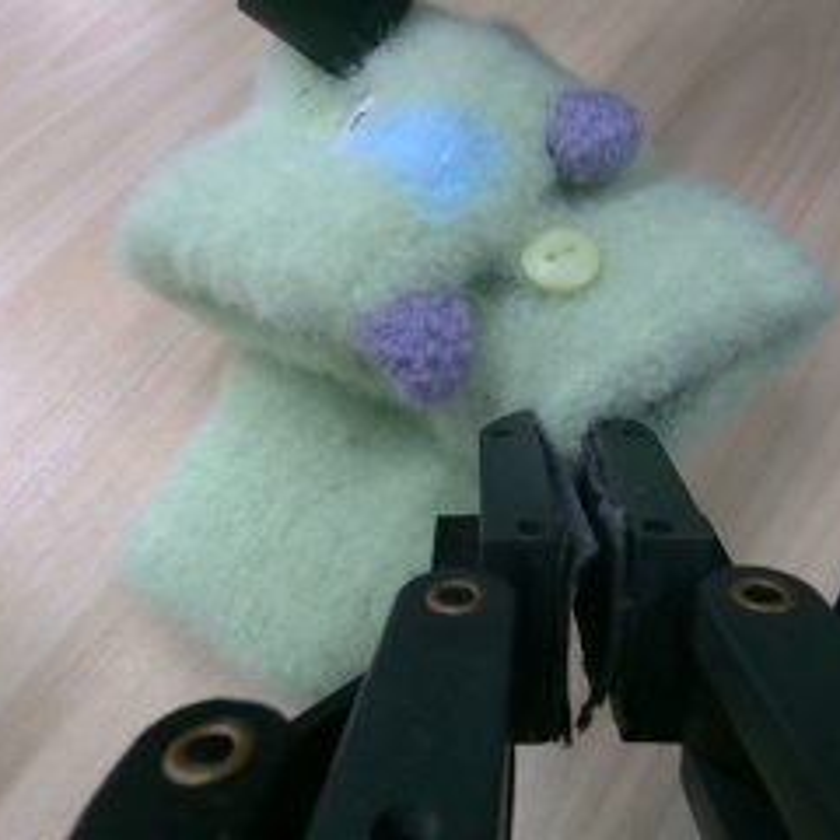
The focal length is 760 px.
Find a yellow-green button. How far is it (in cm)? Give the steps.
Pixel: (558, 257)
Edge pixels: (523, 260), (600, 260)
Span in the image = 600 - 523 = 77 px
Real span ~ 1.2 cm
Distance = focal length * real span / span in the image = 760 * 1.2 / 77 = 11.8 cm
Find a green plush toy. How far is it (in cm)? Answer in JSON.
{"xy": [456, 267], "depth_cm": 11.2}
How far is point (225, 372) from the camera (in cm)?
16.0
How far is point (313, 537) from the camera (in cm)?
12.9
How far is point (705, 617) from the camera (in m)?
0.07
